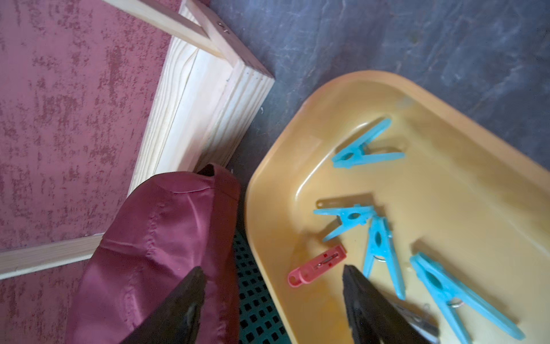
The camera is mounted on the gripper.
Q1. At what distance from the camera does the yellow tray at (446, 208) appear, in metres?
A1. 0.134

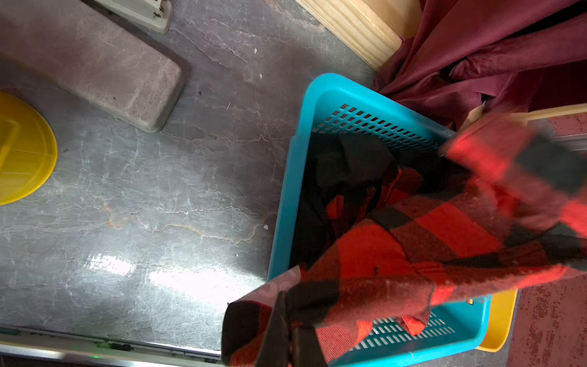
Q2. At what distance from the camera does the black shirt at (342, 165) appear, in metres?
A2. 0.212

